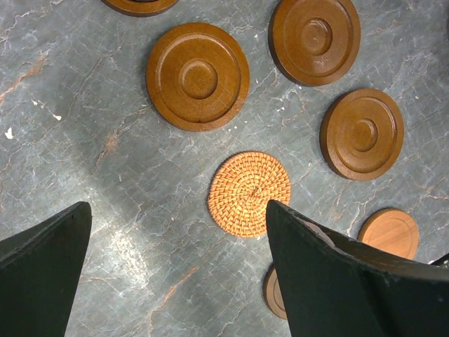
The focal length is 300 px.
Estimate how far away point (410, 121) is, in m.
0.381
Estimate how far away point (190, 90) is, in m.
0.315
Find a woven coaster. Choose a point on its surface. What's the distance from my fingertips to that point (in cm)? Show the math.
Where the fingertips would meet: pixel (176, 207), depth ≈ 14.9 cm
Woven coaster: pixel (251, 180), depth ≈ 34.0 cm
Forward = object depth - fingertip depth = 34.0 - 14.9 = 19.1 cm
Right of the fingertips ≈ 8.1 cm
Down from the fingertips ≈ -0.6 cm
Distance = √(forward² + right² + down²) = √(19.1² + 8.1² + (-0.6)²) = 20.8 cm
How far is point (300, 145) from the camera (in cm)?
35.4
